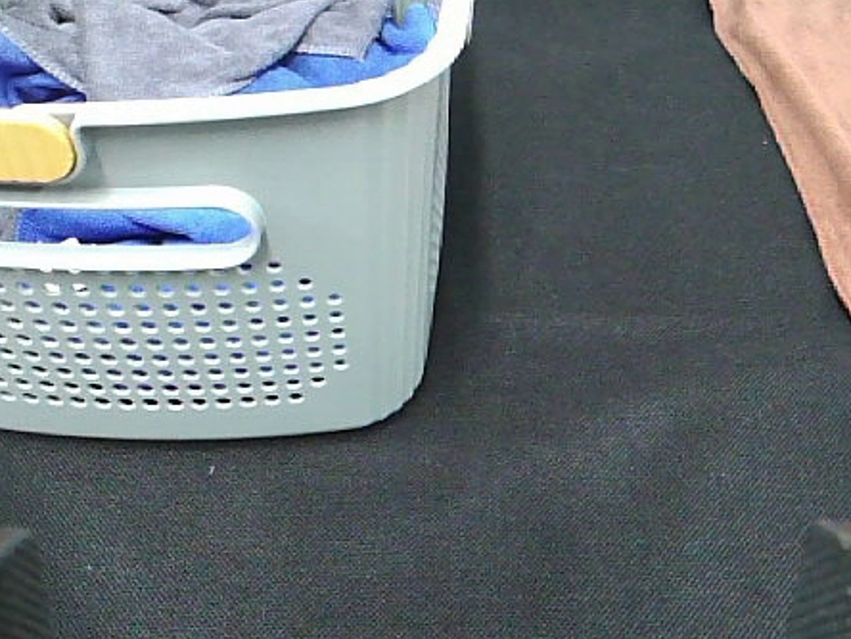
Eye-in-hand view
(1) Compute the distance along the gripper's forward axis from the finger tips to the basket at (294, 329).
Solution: around 245 mm
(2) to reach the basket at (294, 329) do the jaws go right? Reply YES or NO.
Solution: NO
